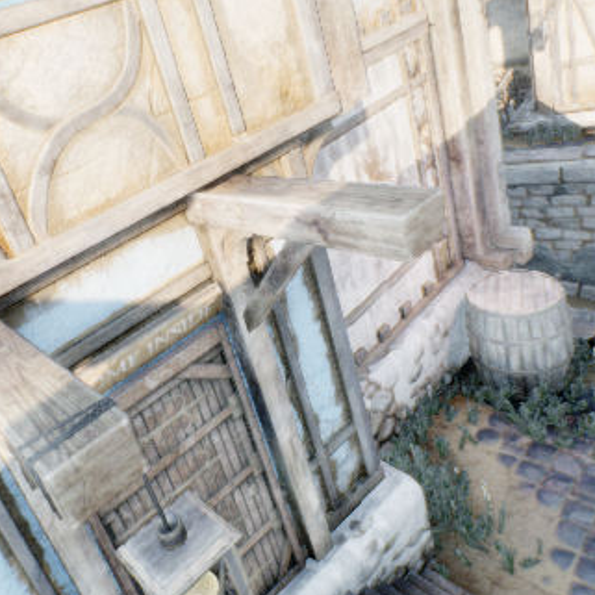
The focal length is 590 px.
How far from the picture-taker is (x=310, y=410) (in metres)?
4.33

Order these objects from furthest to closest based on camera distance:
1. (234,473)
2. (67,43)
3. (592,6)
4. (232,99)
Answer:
(592,6) → (234,473) → (232,99) → (67,43)

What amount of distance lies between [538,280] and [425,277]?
1.14 metres

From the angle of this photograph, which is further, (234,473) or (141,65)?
(234,473)

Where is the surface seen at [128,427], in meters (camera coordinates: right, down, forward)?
(-0.46, 0.34, 1.56)

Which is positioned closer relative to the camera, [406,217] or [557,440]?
[406,217]

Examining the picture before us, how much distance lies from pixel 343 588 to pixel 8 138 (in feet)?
12.8

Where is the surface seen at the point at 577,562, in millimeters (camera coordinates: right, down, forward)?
(2163, 2083, 5388)

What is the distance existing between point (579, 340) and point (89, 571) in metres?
6.07

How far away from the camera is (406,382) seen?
6760 millimetres

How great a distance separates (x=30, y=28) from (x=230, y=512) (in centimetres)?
309

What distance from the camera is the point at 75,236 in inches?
101

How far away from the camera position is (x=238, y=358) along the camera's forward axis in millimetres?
3792

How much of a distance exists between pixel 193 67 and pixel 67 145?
80 centimetres

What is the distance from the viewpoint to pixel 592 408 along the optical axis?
22.2 ft

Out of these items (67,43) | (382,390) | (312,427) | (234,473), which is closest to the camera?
(67,43)

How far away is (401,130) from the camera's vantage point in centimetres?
633

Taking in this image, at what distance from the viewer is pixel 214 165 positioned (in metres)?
3.05

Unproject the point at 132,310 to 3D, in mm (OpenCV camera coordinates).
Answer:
(-905, 63, 3119)

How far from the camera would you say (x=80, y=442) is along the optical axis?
1.49 meters

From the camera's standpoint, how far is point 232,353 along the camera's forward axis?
144 inches

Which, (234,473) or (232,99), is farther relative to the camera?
(234,473)

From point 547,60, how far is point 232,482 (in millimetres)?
12303
